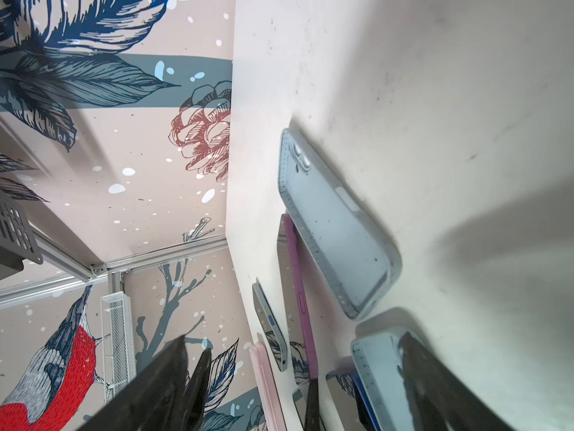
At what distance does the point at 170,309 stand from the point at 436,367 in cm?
87.0

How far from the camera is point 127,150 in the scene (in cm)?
46.6

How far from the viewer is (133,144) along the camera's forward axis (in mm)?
459

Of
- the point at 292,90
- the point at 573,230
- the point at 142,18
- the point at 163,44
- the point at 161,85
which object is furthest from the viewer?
the point at 161,85

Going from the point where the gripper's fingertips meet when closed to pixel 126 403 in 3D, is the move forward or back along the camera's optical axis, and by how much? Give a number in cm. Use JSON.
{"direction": "back", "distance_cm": 3.0}

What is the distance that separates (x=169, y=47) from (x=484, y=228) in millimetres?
411

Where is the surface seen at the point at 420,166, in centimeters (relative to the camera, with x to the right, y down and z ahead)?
(6.3, -2.1, 11.2)

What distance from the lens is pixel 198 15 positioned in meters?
0.318

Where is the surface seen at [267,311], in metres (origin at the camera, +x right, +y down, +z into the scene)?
(-0.035, 0.164, 0.445)

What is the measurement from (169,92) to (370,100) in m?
0.375

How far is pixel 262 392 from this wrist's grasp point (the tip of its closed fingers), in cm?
56.4

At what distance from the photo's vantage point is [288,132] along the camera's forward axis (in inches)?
8.75

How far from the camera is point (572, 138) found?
0.217 ft

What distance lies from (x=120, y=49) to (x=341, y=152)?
0.347 meters

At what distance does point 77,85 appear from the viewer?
1.139 ft

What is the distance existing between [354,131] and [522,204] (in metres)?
0.090

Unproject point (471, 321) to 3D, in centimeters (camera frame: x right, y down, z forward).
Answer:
(8.1, 4.3, 10.4)

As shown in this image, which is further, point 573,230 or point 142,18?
point 142,18

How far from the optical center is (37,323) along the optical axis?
70.3cm

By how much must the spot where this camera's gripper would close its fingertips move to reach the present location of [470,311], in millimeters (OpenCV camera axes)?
(77, -10, 8)

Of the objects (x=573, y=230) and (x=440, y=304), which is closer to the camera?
(x=573, y=230)

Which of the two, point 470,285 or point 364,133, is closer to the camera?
point 470,285

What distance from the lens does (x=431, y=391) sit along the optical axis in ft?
0.245

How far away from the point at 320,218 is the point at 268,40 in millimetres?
171

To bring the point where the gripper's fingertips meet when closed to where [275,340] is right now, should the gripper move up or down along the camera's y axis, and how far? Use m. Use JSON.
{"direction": "down", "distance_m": 0.145}

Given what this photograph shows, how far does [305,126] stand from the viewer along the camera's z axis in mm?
203

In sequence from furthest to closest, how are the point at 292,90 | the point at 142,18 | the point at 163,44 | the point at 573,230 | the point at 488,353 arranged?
the point at 163,44 > the point at 142,18 > the point at 292,90 > the point at 488,353 > the point at 573,230
